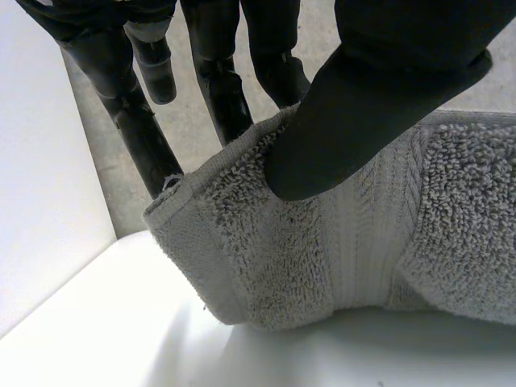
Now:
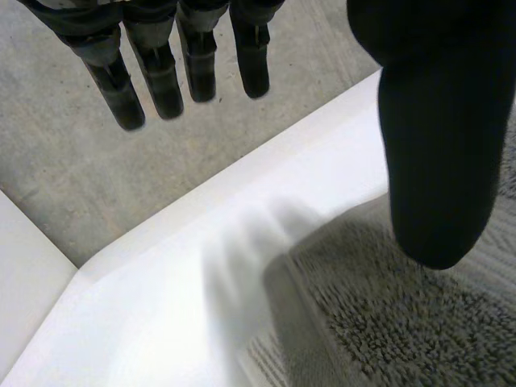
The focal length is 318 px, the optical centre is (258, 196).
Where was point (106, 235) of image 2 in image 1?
[149, 220]
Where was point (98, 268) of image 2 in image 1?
[139, 242]
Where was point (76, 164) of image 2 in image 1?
hidden
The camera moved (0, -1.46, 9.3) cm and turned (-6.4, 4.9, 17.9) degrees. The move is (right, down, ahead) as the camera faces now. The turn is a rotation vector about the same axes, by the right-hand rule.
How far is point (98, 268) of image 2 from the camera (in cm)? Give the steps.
Same point in image 1: (139, 242)
Lens distortion: small
Without the rotation = (139, 242) rotated by (6.4, -4.9, -17.9) degrees = (125, 247)
Disparity in x = 125 - 98 = 27 px
Pixels from centre = 125 - 258 = -133 px
Depth = (focal length * move right - pixels from centre * move ahead) / disparity = (318 * 0 - (-133) * 9.3) / 27 = (0 - (-1236.9)) / 27 = 1236.9 / 27 = 45.8 cm
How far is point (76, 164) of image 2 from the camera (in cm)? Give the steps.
Same point in image 1: hidden, so can't triangulate
Estimated depth ≈ 50.0 cm
